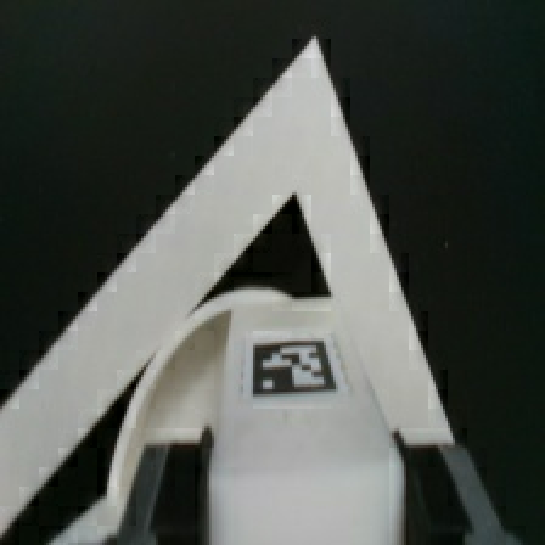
Query: Could you check which is nearer to the camera, the spot at pixel (521, 273) or the spot at pixel (298, 176)?
Result: the spot at pixel (298, 176)
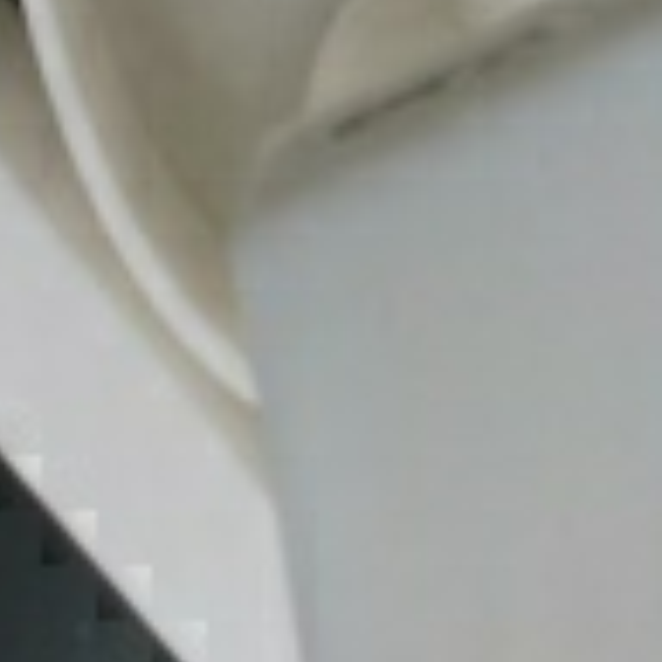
Query: Could you check which is nearer to the camera, the leg at (568, 493) or the spot at pixel (168, 630)?
Result: the leg at (568, 493)
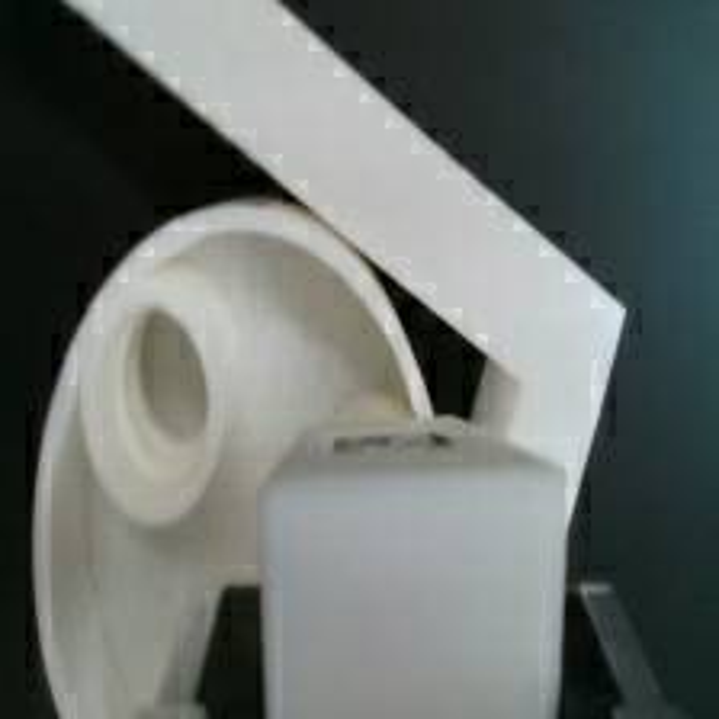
Query: Could you check which is nearer to the camera, the leg at (412, 579) or the seat disc at (226, 402)?
Result: the leg
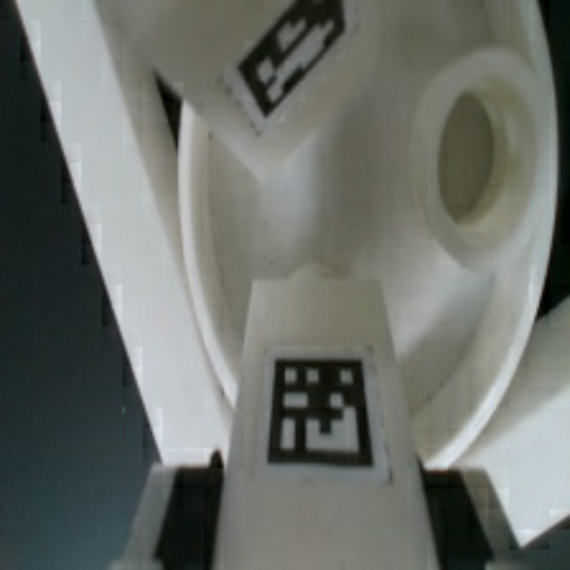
Query: Could you check which is nearer to the camera, the spot at pixel (16, 326) or the spot at pixel (209, 199)?
Result: the spot at pixel (209, 199)
